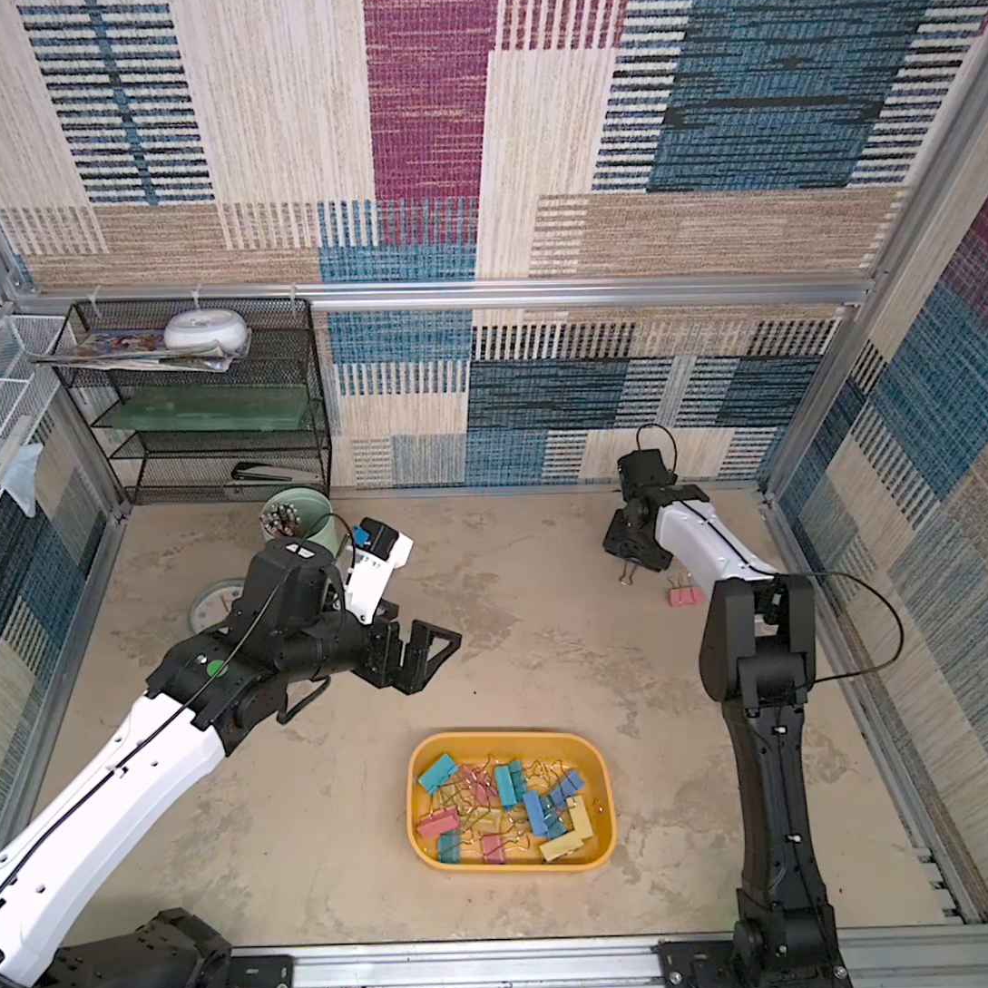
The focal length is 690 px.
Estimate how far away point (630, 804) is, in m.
0.881
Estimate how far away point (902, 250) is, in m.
0.904
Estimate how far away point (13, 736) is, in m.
0.960
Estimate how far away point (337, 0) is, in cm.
70.7
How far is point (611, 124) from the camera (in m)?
0.808
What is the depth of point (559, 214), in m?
0.896
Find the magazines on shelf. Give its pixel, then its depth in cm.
(96, 347), 92.7 cm
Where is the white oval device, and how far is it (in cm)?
(198, 330), 90.5 cm
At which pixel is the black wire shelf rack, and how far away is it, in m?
(190, 402), 1.002 m
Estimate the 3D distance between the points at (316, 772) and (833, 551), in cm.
87.4
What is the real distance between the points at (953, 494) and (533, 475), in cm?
61.6
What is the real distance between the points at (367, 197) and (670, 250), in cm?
41.5
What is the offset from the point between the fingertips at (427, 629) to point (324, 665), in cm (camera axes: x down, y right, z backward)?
1.9, -9.2, 11.8
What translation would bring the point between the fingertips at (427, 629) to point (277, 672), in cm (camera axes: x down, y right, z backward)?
1.5, -12.0, 18.1
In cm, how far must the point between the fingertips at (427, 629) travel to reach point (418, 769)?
24.4
